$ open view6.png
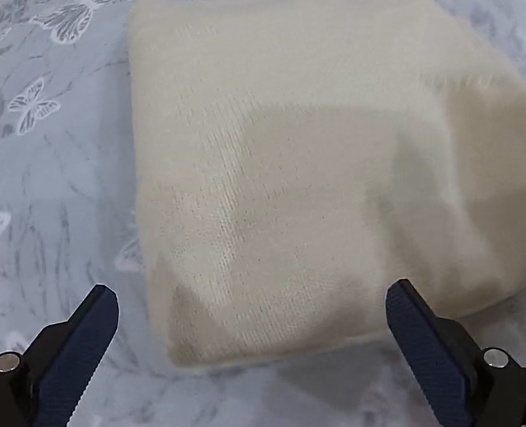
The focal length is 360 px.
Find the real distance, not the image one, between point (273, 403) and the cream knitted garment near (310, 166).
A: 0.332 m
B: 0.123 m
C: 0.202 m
B
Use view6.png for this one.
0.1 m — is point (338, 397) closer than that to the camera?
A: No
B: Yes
A
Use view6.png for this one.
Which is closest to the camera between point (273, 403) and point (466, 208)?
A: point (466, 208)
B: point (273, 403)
A
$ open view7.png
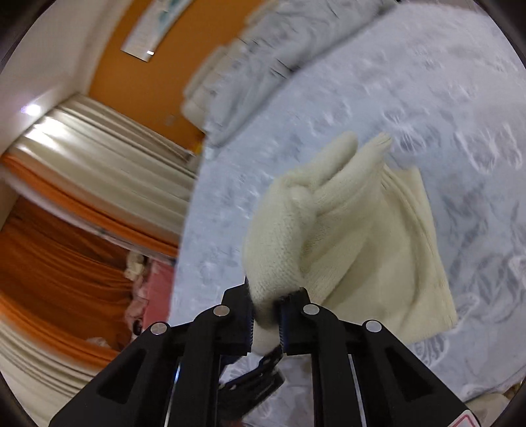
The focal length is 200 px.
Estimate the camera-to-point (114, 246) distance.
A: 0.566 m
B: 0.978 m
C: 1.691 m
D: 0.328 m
C
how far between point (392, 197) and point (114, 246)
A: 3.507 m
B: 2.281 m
B
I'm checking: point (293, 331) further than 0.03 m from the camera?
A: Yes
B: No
A
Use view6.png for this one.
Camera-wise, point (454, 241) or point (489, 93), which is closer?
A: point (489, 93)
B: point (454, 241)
B
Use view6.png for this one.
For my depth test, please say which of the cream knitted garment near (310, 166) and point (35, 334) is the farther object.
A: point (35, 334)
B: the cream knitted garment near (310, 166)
A
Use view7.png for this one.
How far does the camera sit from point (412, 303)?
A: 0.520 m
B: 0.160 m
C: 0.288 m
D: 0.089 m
B
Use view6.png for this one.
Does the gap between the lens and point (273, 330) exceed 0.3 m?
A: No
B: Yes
A
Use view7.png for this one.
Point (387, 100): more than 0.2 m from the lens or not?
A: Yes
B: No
A
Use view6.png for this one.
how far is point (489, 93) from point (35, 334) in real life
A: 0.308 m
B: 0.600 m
A
